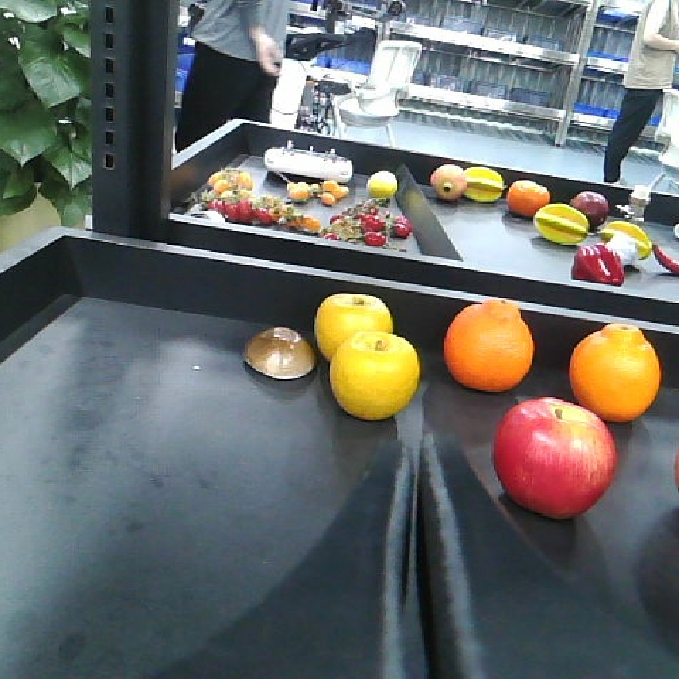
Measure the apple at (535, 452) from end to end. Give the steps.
True span ≈ 9.5 cm
Opposite edges: (493, 438), (611, 477)
Apparent span = √((611 - 493)² + (477 - 438)²) = 124 px
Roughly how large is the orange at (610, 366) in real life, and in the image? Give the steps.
True span ≈ 9.5 cm
Opposite edges: (594, 333), (636, 416)
Apparent span = √((636 - 594)² + (416 - 333)²) = 93 px
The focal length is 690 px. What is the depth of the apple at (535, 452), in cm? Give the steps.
Depth = focal length · true span / apparent span = 690 · 9.5 / 124 = 52.9 cm
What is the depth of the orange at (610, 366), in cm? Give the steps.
Depth = focal length · true span / apparent span = 690 · 9.5 / 93 = 70.5 cm
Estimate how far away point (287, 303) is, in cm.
79.7
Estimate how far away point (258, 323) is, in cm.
80.5
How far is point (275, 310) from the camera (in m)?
0.80
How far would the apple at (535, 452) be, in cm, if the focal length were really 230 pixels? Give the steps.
Depth = focal length · true span / apparent span = 230 · 9.5 / 124 = 17.6 cm
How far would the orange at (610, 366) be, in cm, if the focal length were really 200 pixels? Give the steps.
Depth = focal length · true span / apparent span = 200 · 9.5 / 93 = 20.4 cm
